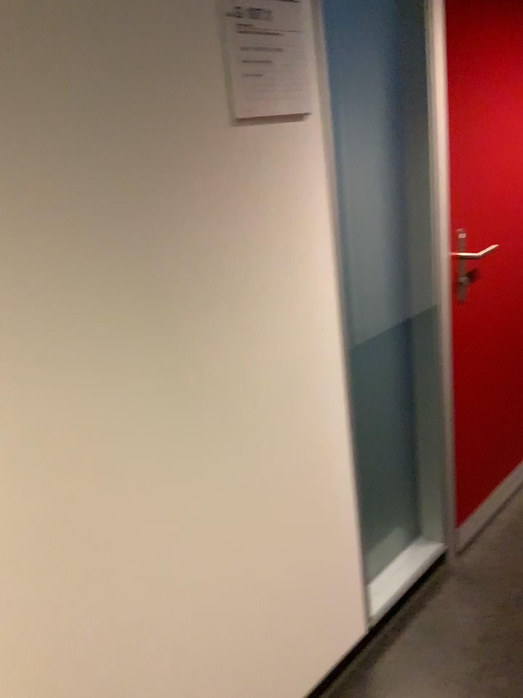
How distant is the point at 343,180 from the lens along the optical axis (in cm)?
150

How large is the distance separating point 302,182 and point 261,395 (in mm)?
468

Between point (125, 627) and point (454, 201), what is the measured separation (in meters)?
1.47

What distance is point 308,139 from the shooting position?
4.12 ft

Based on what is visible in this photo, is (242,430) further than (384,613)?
No

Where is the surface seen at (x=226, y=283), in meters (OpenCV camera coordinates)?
(-0.07, -0.11, 1.14)

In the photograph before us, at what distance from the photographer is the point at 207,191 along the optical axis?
1.08m

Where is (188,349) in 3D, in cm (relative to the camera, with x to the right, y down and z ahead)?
(-14, 1, 110)

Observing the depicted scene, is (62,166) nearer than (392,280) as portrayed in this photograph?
Yes

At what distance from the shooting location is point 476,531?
2.18 metres

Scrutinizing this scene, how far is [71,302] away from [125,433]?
0.25 meters

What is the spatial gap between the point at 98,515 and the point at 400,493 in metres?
1.22

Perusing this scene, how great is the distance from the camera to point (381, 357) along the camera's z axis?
1792mm

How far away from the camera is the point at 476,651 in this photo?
1680mm

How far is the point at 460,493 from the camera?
6.98ft

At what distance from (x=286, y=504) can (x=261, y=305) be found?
1.58 feet

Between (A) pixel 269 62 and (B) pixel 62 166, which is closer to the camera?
(B) pixel 62 166

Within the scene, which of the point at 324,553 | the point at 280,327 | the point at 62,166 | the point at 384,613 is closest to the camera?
the point at 62,166

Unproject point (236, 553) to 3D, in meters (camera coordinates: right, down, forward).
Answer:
(-0.05, 0.46, 1.27)

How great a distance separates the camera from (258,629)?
4.46ft

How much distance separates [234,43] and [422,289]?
94 cm

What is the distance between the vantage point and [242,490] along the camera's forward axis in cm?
125

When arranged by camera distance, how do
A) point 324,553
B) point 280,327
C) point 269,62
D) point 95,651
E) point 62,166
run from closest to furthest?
1. point 62,166
2. point 95,651
3. point 269,62
4. point 280,327
5. point 324,553
